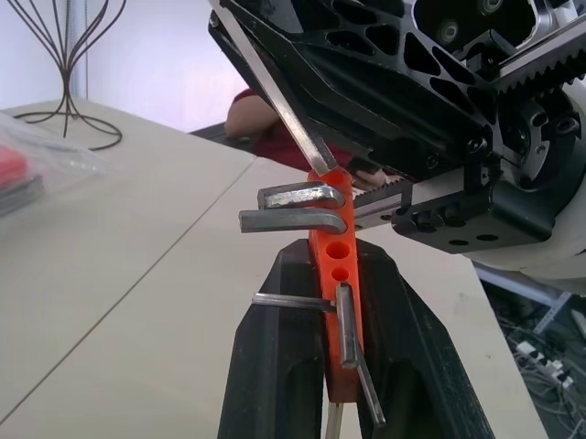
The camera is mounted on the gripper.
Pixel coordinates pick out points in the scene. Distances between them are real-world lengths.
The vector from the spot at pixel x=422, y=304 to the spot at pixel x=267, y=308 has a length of 2.9 cm.
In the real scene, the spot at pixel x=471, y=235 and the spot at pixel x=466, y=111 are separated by 3.4 cm, point to point.
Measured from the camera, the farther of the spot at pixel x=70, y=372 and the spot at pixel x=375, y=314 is the spot at pixel x=70, y=372.
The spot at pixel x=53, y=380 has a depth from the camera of 23.7 cm.
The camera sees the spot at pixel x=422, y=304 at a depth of 6.9 cm.
